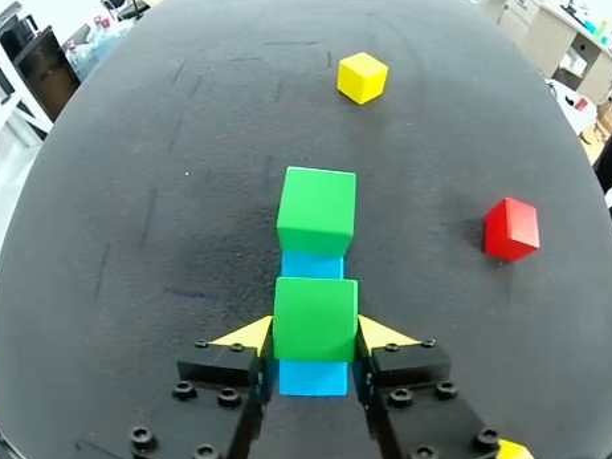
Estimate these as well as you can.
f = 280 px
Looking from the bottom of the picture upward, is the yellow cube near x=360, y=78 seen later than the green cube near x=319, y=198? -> Yes.
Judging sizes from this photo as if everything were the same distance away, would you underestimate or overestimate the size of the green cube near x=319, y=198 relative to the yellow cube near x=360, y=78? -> Overestimate.
